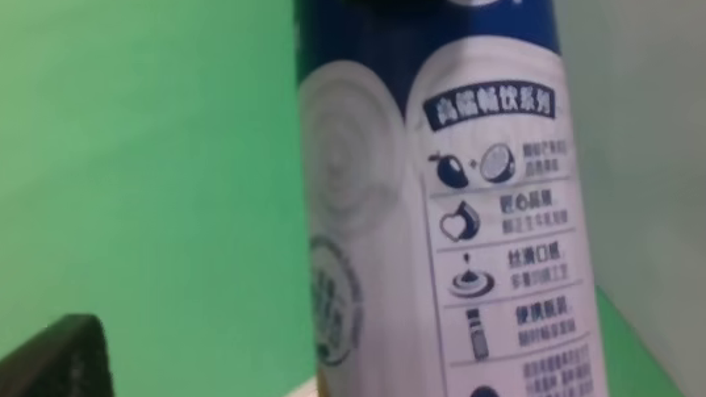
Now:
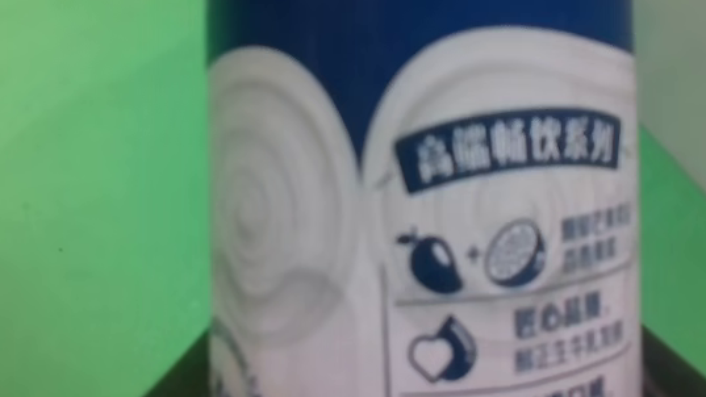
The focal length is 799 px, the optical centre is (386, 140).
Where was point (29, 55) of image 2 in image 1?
[42, 119]
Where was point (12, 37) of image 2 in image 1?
[29, 102]
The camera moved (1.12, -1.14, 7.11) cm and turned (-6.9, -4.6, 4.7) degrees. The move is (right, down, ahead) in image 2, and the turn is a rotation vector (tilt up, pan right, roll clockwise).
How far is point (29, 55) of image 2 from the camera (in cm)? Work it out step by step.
Match in image 1: (42, 119)
Lens distortion: small
With the camera's turn undone = (42, 119) rotated by (6.9, 4.6, -4.7) degrees = (109, 49)
Parallax in x = 109 - 29 = 80 px
Pixels from centre = 109 - 386 = -277 px
Depth = (focal length * move right - pixels from centre * move ahead) / parallax = (799 * 1.12 - (-277) * 7.11) / 80 = (894.88 - (-1969.47)) / 80 = 2864.35 / 80 = 35.8 cm
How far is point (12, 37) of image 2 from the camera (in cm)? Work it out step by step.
Match in image 1: (29, 102)
Lens distortion: small
With the camera's turn undone = (29, 102) rotated by (6.9, 4.6, -4.7) degrees = (94, 34)
Parallax in x = 94 - 12 = 82 px
Pixels from centre = 94 - 386 = -292 px
Depth = (focal length * move right - pixels from centre * move ahead) / parallax = (799 * 1.12 - (-292) * 7.11) / 82 = (894.88 - (-2076.12)) / 82 = 2971 / 82 = 36.2 cm
